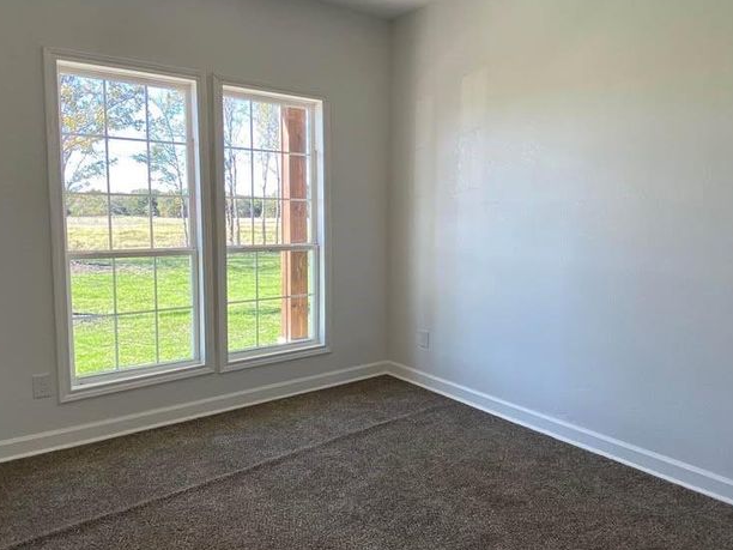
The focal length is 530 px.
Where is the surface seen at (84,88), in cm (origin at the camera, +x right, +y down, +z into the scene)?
(-161, -107, 301)

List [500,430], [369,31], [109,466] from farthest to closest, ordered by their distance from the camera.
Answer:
[369,31] > [500,430] > [109,466]

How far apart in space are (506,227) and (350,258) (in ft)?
4.20

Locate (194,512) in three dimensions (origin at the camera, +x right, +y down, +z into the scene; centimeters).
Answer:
(-76, 105, 235)

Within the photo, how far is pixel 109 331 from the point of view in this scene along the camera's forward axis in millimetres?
3192

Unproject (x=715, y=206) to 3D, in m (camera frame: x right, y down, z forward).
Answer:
(1.62, -0.32, 2.44)

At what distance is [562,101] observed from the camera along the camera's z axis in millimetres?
3044

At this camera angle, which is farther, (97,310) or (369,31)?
(369,31)

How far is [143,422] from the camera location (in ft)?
10.7

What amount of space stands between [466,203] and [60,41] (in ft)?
8.53

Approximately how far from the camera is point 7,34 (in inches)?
107

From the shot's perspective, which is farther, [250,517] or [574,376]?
[574,376]

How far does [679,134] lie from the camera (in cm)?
255

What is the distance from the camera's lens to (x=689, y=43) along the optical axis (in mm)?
2495

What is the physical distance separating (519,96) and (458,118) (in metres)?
0.51

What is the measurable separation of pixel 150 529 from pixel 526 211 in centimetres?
261

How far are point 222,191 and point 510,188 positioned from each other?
187 cm

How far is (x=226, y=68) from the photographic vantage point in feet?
11.1

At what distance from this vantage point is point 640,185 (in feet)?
8.90

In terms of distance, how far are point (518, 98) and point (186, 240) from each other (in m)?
2.28

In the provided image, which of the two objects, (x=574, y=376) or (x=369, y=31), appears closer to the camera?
(x=574, y=376)

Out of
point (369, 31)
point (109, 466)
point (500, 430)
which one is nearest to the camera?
point (109, 466)

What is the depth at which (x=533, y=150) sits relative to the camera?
10.5 ft
